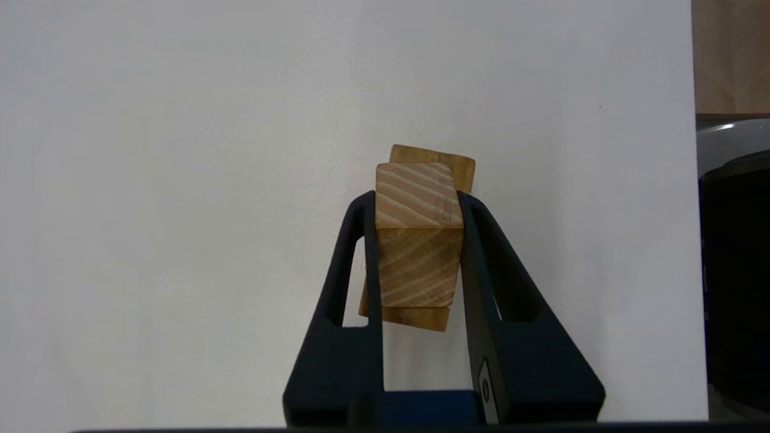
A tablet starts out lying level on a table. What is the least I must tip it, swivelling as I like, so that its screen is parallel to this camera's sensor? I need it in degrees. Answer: 9°
